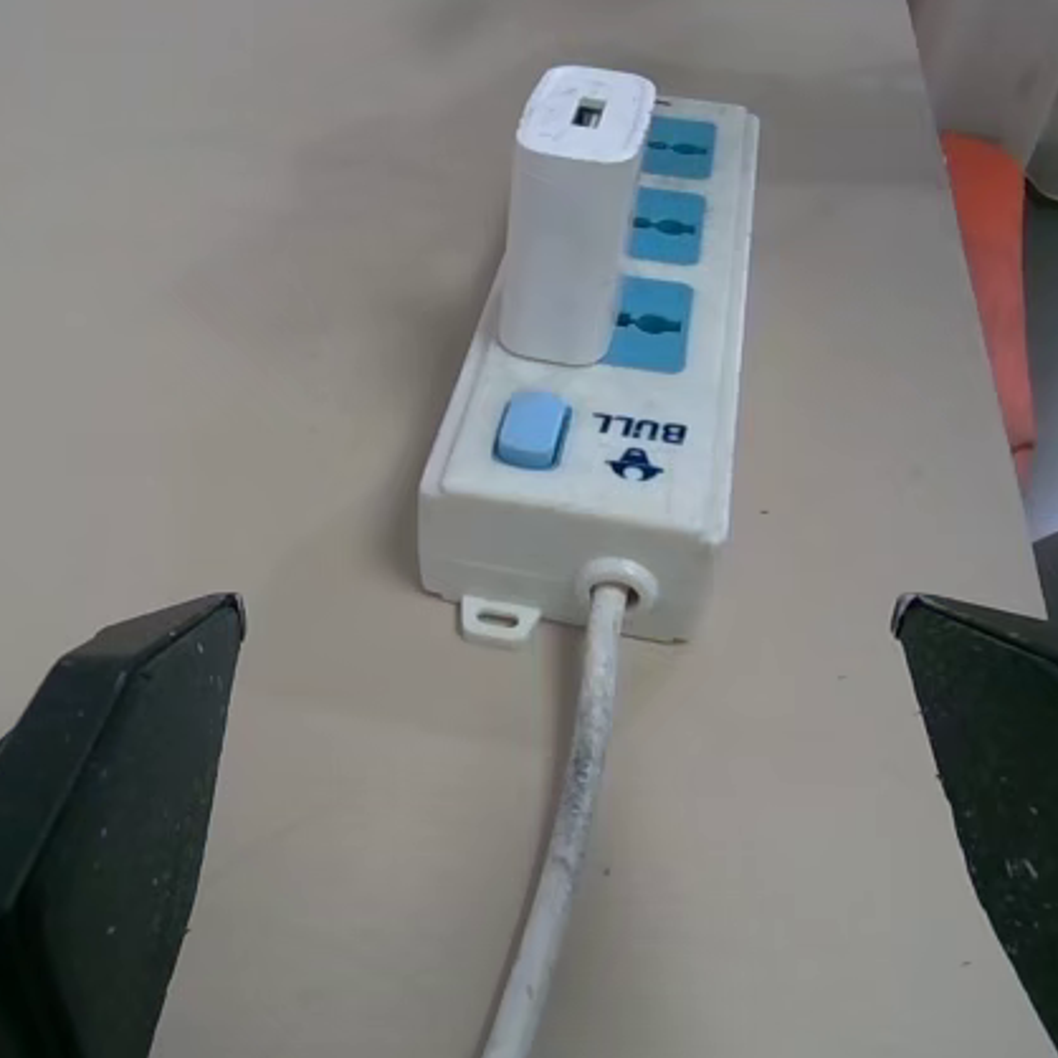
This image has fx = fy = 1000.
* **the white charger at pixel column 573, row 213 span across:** 22 millimeters.
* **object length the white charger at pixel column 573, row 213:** 55 millimeters.
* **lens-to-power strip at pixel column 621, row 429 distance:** 195 millimeters.
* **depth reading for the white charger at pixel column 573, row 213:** 178 millimeters.
